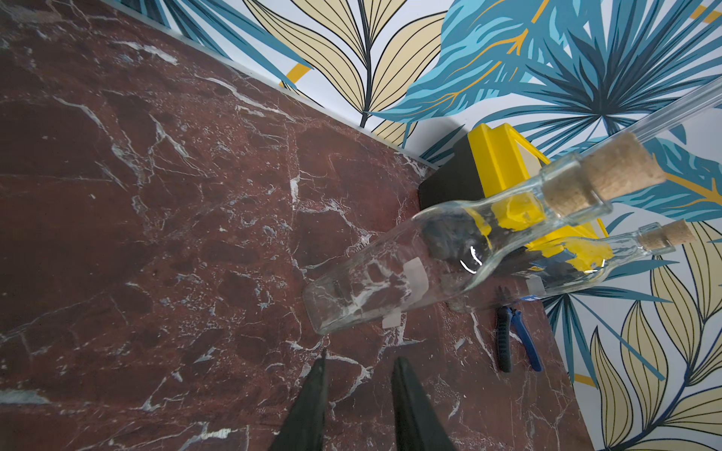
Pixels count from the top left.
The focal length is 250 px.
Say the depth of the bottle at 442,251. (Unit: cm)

15.0

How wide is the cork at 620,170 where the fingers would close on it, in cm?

2.0

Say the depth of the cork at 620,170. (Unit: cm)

10.0

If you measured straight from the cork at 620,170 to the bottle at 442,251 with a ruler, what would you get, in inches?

3.2

